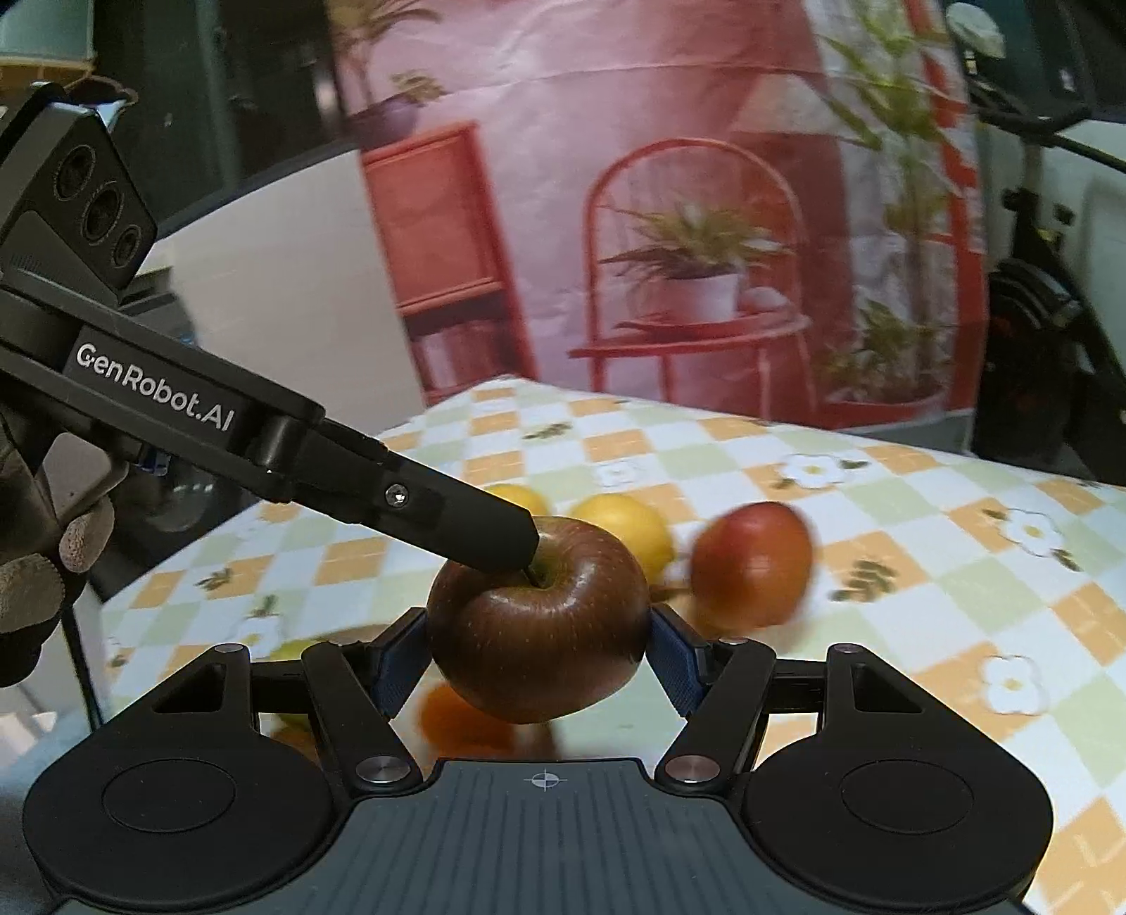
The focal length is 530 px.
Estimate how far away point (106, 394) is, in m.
0.067
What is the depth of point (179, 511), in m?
1.043
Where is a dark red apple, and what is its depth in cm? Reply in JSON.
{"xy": [526, 652], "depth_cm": 12.1}
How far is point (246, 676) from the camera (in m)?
0.073
